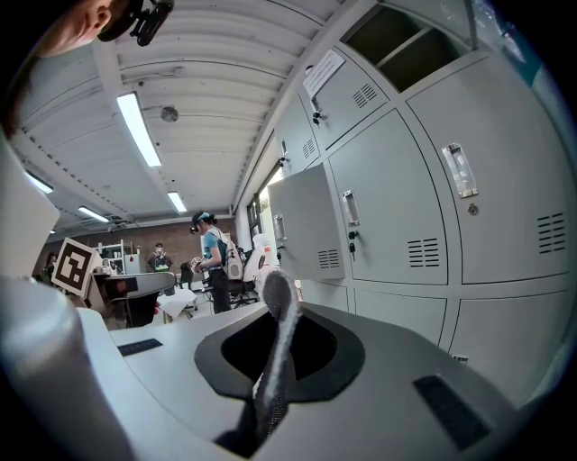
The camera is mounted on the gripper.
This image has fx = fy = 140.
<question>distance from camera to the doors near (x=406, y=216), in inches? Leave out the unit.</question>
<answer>9.9</answer>
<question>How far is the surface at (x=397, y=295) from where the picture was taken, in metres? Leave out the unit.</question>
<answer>0.274</answer>
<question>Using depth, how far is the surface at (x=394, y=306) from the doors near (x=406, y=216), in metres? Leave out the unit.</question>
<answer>0.233</answer>
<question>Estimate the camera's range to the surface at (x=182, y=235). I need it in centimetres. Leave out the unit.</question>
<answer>383.5</answer>
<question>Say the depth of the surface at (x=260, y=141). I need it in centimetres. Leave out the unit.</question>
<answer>183.3</answer>
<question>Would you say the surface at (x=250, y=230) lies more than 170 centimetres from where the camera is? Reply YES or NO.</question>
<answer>YES</answer>
